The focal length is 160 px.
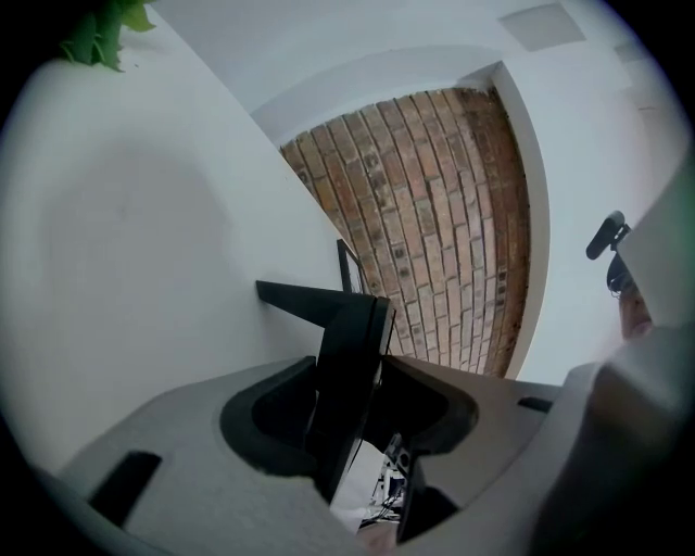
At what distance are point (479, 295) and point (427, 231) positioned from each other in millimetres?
373

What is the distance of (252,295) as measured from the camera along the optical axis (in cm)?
12.8

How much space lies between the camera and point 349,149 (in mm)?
453

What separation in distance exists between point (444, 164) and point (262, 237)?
588 millimetres

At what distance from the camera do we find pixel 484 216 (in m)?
0.468

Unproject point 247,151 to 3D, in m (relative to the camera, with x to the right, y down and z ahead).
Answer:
(-0.115, -0.145, 0.144)

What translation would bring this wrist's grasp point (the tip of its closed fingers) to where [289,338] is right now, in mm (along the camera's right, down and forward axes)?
(-68, 10, 49)

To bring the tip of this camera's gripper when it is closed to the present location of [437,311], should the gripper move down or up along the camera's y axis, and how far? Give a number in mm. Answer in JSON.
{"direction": "down", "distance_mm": 92}

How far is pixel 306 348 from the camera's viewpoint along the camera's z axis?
0.597 feet

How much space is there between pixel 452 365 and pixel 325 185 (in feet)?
3.497

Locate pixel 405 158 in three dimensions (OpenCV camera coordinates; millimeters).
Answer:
(186, -381, 441)

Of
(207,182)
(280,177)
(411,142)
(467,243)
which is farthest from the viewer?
(467,243)

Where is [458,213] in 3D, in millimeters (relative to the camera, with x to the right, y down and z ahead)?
(385, -220, 482)

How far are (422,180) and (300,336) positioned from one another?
0.562 meters

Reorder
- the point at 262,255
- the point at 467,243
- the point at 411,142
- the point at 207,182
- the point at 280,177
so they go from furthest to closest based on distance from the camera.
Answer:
1. the point at 467,243
2. the point at 411,142
3. the point at 280,177
4. the point at 262,255
5. the point at 207,182

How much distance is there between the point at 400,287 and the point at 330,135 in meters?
0.597

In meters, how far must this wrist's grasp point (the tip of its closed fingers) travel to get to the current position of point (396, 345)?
0.725

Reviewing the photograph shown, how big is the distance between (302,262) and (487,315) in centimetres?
83.0

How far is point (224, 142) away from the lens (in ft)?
0.367

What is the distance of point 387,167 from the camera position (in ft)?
1.516

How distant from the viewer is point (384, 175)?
47.3 centimetres

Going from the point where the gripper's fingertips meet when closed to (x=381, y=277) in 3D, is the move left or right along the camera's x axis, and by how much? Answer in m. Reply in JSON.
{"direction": "right", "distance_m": 0.122}

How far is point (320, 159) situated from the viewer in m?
0.476

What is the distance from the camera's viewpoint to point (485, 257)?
1.709ft

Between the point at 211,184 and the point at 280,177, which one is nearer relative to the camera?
the point at 211,184

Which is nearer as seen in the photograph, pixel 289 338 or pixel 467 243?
pixel 289 338

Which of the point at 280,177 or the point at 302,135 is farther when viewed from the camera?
the point at 302,135
